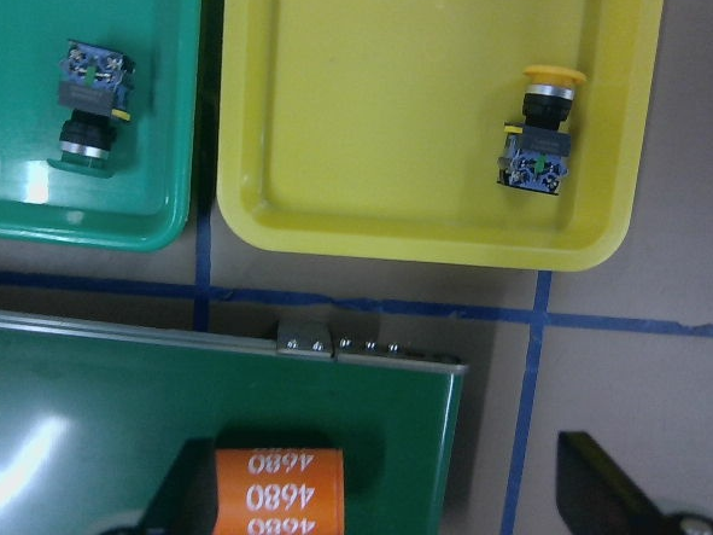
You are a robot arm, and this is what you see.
[request] How far must the fingertips go to be at the orange cylinder, in centimeters?
[reply] About 15.3 cm.
